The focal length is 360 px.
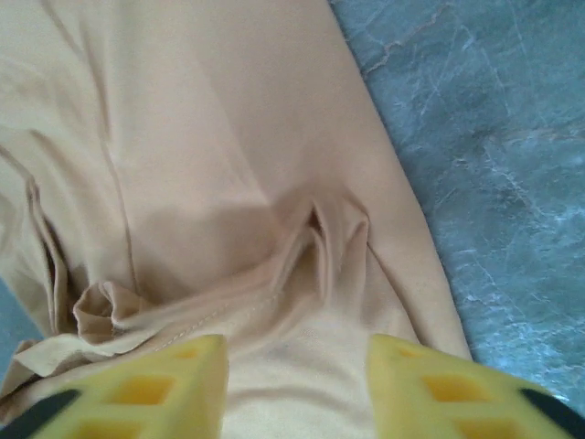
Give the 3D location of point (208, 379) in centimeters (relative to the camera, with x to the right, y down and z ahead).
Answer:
(-1.7, 3.2, 7.0)

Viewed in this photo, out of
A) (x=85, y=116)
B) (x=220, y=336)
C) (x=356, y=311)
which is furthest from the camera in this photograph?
(x=85, y=116)

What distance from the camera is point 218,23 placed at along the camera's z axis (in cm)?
12.8

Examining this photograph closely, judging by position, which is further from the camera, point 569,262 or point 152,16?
point 152,16

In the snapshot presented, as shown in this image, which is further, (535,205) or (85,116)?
(85,116)

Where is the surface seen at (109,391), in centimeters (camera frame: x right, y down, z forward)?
(-3.4, 3.1, 6.3)

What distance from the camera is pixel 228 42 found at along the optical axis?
5.05 inches

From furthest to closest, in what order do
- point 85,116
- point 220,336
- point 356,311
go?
1. point 85,116
2. point 356,311
3. point 220,336

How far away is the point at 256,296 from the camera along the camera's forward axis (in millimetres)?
132

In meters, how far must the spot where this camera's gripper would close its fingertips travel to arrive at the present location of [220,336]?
0.020

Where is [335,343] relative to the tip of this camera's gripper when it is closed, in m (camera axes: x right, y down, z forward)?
(0.014, 0.011, 0.036)

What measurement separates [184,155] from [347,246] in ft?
0.238

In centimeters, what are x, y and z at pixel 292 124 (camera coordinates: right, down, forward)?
(-0.2, -3.3, 12.7)

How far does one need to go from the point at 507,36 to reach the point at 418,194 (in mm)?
50

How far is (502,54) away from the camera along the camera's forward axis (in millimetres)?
99

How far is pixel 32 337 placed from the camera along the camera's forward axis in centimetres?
22.6

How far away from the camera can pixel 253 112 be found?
0.131 meters

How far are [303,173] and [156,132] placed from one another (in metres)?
0.062

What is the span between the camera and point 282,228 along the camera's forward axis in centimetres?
13.1

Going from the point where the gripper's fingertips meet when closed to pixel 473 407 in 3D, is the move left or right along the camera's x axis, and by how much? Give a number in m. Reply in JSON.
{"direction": "right", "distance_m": 0.029}

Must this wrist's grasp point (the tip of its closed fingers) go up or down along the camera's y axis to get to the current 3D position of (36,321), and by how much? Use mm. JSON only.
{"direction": "down", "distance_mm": 23}

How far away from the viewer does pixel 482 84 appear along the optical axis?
0.103m

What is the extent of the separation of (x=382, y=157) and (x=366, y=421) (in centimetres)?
9.9

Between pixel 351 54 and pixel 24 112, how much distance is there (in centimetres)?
14.9

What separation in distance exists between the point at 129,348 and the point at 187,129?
0.096 metres

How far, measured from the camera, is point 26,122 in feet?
0.533

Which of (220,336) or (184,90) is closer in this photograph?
(220,336)
